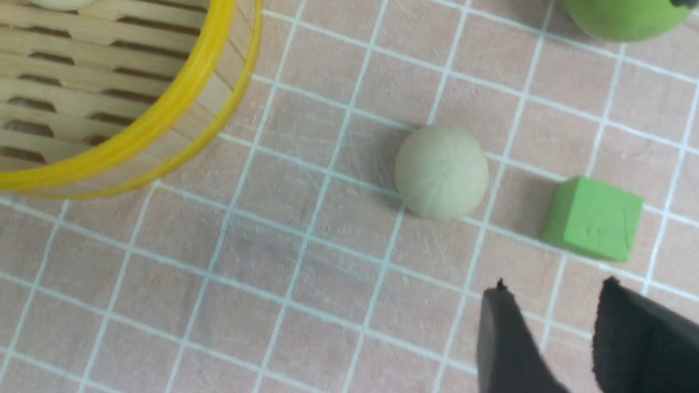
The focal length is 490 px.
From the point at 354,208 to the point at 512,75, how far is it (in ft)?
0.413

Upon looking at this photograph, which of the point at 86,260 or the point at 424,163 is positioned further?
the point at 86,260

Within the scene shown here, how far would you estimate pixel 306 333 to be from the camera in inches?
11.52

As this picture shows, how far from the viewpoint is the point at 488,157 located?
0.979 feet

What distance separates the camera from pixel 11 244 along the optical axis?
30.4 cm

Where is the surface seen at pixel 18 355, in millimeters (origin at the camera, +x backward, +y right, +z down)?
(-297, -205, 90)

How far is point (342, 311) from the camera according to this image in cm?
29.3

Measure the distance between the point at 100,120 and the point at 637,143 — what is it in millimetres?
315

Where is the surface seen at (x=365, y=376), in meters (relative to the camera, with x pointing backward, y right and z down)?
(-0.288, 0.003, 0.099)

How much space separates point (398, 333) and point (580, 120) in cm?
16.8

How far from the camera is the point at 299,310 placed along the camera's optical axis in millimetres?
294

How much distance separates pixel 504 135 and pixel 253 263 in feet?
0.559

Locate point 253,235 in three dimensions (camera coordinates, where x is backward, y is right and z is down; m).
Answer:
(-0.299, -0.064, 0.018)

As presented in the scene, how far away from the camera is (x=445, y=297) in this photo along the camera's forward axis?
0.290 meters

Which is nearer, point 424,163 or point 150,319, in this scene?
point 424,163

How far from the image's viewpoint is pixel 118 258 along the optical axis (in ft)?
0.986

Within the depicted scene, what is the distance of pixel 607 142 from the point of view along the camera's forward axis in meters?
0.297

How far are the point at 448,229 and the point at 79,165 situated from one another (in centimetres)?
19.9

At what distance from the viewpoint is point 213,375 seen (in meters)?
0.292

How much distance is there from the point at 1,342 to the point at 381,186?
0.248 m
